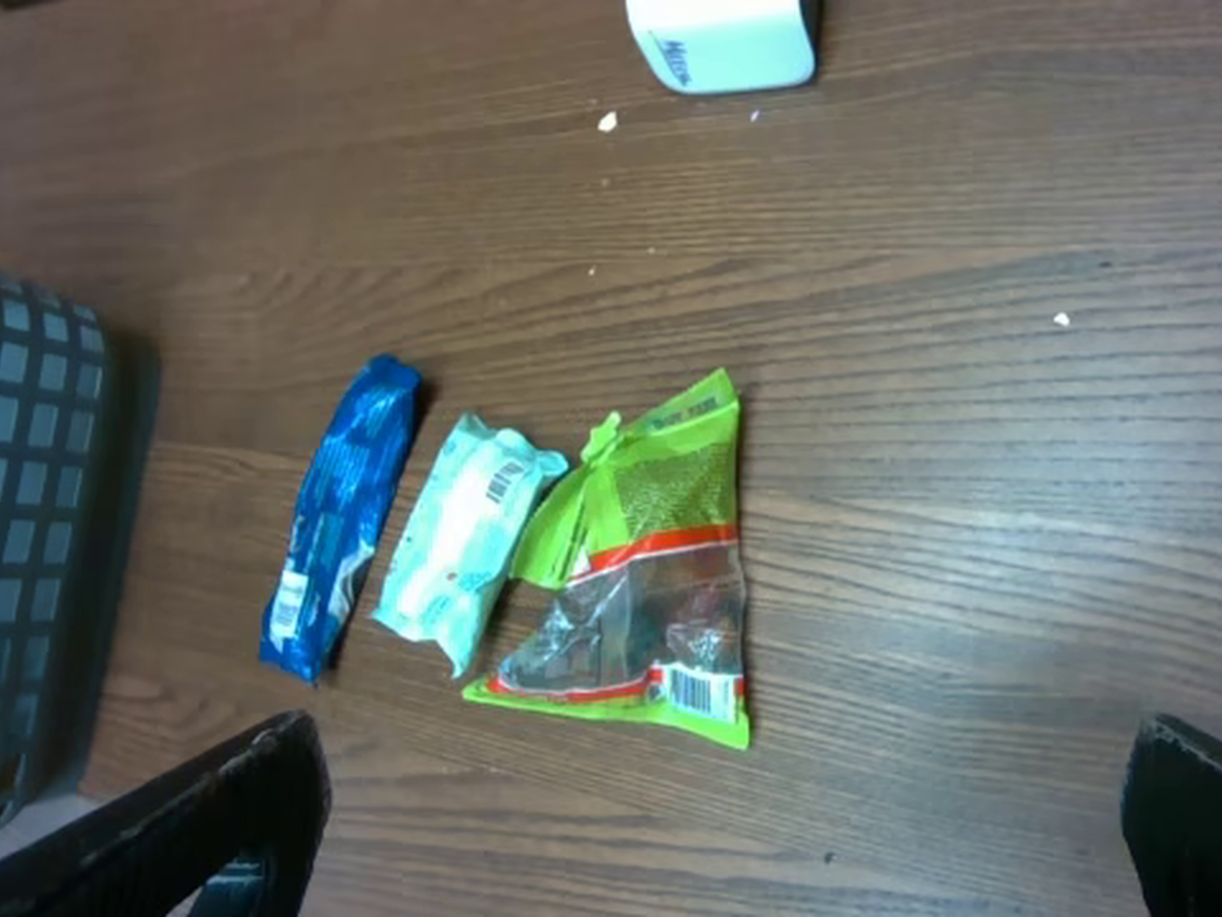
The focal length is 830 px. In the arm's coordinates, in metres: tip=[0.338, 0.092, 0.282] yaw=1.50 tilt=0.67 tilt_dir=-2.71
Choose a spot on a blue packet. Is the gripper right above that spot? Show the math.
Blue packet: at (347, 495)
Going straight down, the gripper lands at: (955, 624)
Error right in the picture: about -0.338 m
Error up in the picture: about 0.064 m
Picture right, in the arm's axes = (cos(yaw), sin(yaw)) = (cos(1.50), sin(1.50)) = (0.071, 0.997)
Picture up, in the arm's axes = (-sin(yaw), cos(yaw)) = (-0.997, 0.071)
Move = error right * picture right + error up * picture up = -0.338 * (0.071, 0.997) + 0.064 * (-0.997, 0.071) = (-0.088, -0.332) m
Target = tip + move = (0.338, 0.092) + (-0.088, -0.332) = (0.250, -0.240) m
Distance to move = sqrt((-0.088)^2 + (-0.332)^2) = 0.343 m
Lined up (within 0.02 m)? 0.343 >= 0.02, so no
